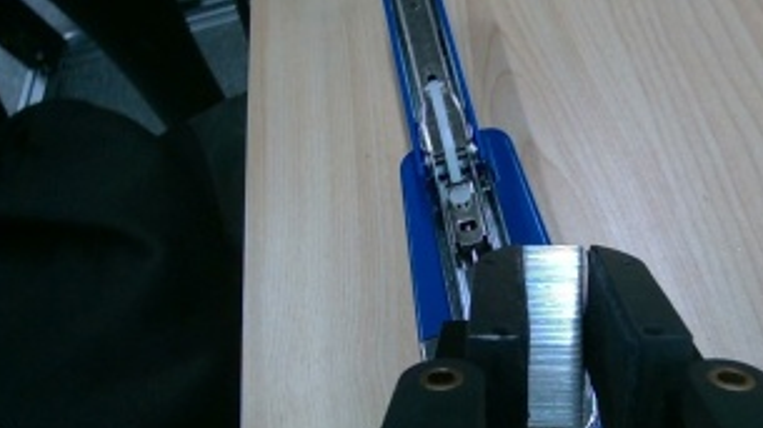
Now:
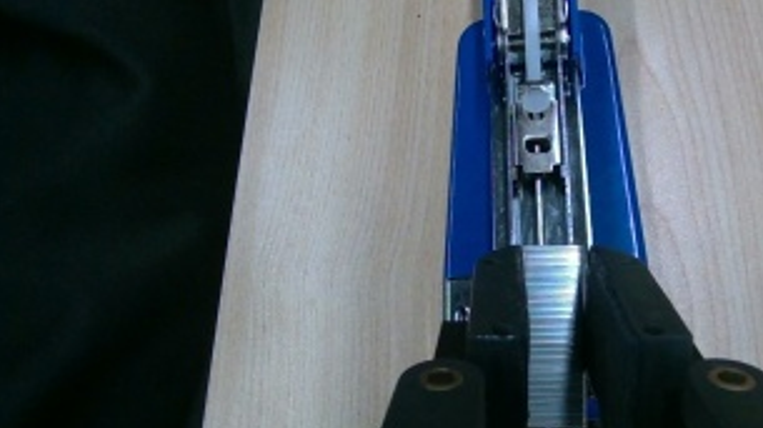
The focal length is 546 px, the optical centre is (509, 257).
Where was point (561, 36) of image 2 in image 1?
[470, 148]
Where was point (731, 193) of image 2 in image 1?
[626, 234]
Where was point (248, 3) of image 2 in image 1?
[228, 176]
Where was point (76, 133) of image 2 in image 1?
[105, 299]
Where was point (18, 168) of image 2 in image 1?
[61, 336]
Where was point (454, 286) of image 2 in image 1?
[427, 346]
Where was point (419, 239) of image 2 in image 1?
[395, 320]
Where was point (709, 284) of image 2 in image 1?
hidden
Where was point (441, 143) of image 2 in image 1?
[400, 245]
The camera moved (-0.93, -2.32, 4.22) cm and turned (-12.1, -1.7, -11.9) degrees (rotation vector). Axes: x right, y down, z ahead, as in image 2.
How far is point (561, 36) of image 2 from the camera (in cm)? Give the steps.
Match in image 1: (470, 148)
Lens distortion: small
Without the rotation = (470, 148) rotated by (12.1, 1.7, 11.9) degrees = (521, 17)
Parallax in x = 521 − 561 = -40 px
Pixels from centre = 521 − 509 = 12 px
Depth = (focal length × move right − pixels from centre × move ahead) / parallax = (546 × (-0.93) − 12 × 4.22) / (-40) = (-507.78 − 50.64) / (-40) = -558.42 / (-40) = 14.0 cm
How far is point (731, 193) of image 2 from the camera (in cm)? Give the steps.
Match in image 1: (626, 234)
Lens distortion: small
Without the rotation = (626, 234) rotated by (12.1, 1.7, 11.9) degrees = (661, 144)
Parallax in x = 661 − 731 = -70 px
Pixels from centre = 661 − 509 = 152 px
Depth = (focal length × move right − pixels from centre × move ahead) / parallax = (546 × (-0.93) − 152 × 4.22) / (-70) = (-507.78 − 641.44) / (-70) = -1149.22 / (-70) = 16.4 cm
